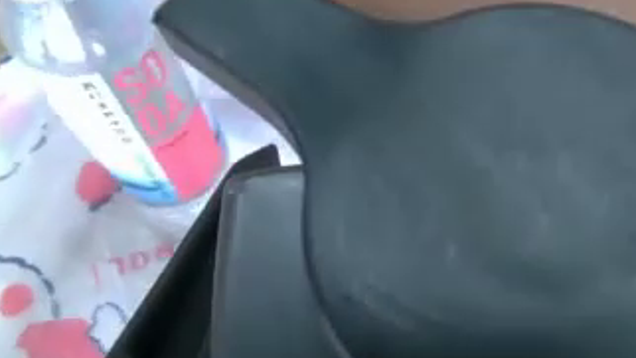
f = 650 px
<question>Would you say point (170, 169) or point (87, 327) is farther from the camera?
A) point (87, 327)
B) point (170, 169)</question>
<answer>A) point (87, 327)</answer>
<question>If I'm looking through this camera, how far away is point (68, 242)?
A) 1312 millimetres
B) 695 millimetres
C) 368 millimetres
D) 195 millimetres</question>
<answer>C) 368 millimetres</answer>
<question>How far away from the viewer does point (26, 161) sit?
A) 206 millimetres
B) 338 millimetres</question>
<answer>B) 338 millimetres</answer>
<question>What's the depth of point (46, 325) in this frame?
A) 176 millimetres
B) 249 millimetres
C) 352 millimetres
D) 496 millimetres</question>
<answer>C) 352 millimetres</answer>
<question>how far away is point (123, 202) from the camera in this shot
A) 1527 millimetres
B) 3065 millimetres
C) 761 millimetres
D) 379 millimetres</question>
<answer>D) 379 millimetres</answer>
